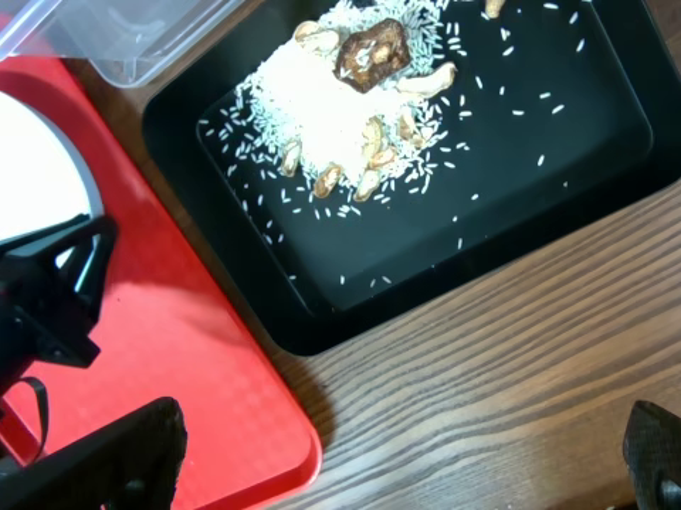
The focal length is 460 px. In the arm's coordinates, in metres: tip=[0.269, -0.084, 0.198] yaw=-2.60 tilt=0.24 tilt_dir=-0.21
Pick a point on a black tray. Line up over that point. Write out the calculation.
Black tray: at (617, 143)
Where the gripper would land: (462, 224)
Gap right in the picture ≈ 0.085 m
Gap up in the picture ≈ 0.050 m
Picture right, in the arm's axes = (cos(yaw), sin(yaw)) = (cos(-2.60), sin(-2.60)) = (-0.857, -0.516)
Picture up, in the arm's axes = (-sin(yaw), cos(yaw)) = (0.516, -0.857)
Move = gap right × picture right + gap up × picture up = 0.085 × (-0.857, -0.516) + 0.050 × (0.516, -0.857) = (-0.047, -0.087) m
New position = tip + move = (0.269, -0.084) + (-0.047, -0.087) = (0.222, -0.171) m
Distance to move = √((-0.047)² + (-0.087)²) = 0.099 m
Lined up to begin with (within 0.02 m)? 0.099 ≥ 0.02, so no
